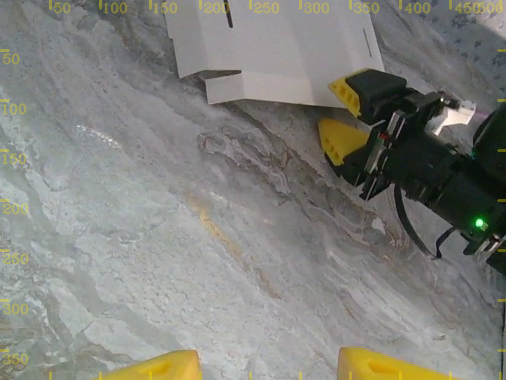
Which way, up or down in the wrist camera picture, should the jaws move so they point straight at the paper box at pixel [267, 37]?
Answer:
Up
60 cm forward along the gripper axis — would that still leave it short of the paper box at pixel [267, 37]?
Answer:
No
